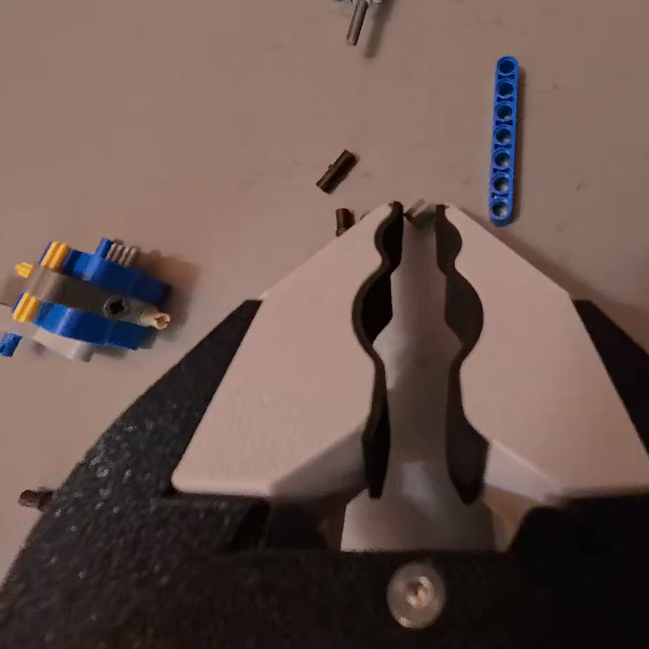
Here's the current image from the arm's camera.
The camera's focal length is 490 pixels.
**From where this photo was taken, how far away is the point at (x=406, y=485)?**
14.9 cm

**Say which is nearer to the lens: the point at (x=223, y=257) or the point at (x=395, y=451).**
the point at (x=395, y=451)

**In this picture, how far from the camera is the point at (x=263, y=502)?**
6.9 cm

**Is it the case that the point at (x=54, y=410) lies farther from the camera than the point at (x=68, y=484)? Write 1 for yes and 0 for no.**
1

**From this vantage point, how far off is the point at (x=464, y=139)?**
14.9 cm

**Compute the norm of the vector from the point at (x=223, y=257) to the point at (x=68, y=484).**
11.1 cm

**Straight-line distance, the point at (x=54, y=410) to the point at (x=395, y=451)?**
12.0 cm

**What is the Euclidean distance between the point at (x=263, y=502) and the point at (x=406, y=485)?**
9.0 cm

